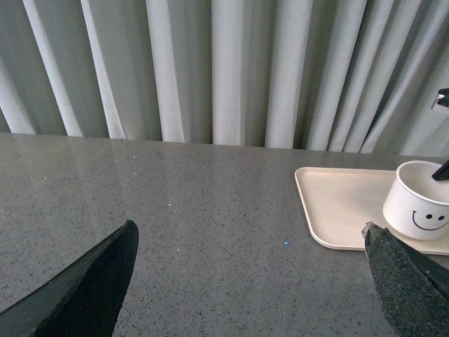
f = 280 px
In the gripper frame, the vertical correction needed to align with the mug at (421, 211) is 166 millimeters down.
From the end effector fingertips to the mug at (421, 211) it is 381 millimeters.
